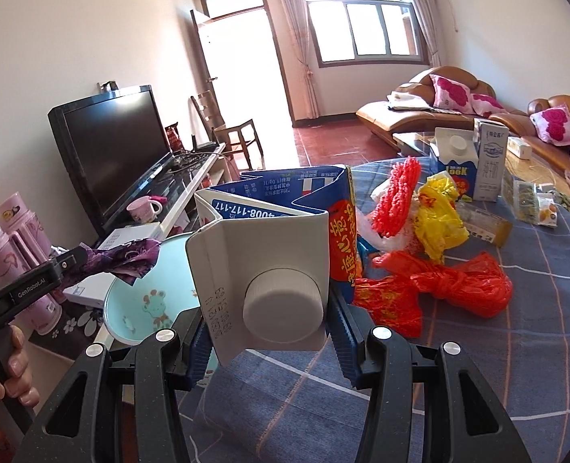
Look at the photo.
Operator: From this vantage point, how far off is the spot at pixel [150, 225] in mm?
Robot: It's about 718 mm away.
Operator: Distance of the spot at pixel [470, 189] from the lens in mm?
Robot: It's 315 mm away.
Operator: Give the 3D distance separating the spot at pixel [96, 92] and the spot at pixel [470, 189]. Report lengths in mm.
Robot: Somewhere around 1469 mm.
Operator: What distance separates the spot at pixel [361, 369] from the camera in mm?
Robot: The depth is 65 mm.
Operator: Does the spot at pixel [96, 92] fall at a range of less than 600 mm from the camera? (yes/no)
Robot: no
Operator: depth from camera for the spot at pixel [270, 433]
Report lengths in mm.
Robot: It's 137 mm away.
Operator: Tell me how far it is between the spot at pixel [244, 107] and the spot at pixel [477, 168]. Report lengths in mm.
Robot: Straight line: 3558 mm.
